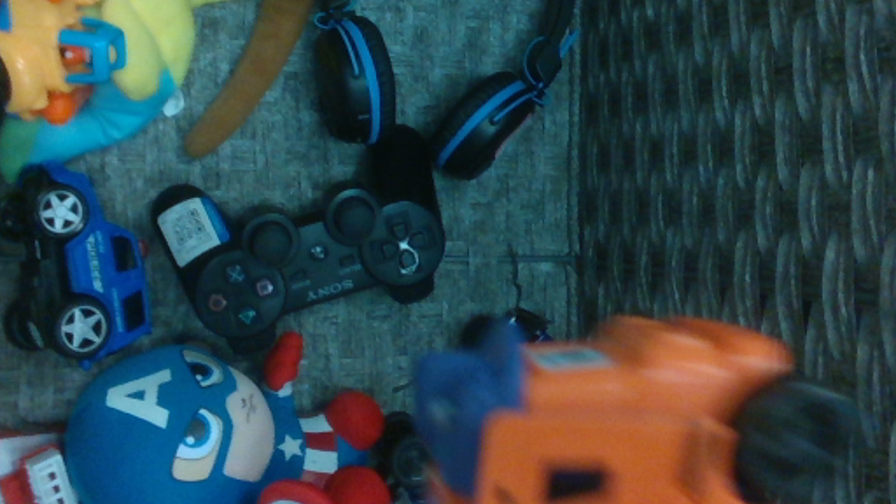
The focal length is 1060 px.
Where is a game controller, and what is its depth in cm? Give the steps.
Pixel: (377, 237)
Edge pixels: (181, 278), (438, 209)
Size in the image = √((438 − 181)² + (278 − 209)²) = 266 px
Actual size ≈ 6.4 cm
Distance from the camera = focal length × actual size / size in the image = 1060 × 6.4 / 266 = 25.5 cm
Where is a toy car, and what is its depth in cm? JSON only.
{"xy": [83, 307], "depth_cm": 23.9}
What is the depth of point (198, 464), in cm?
23.4
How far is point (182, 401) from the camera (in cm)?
23.7
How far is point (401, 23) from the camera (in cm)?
28.2
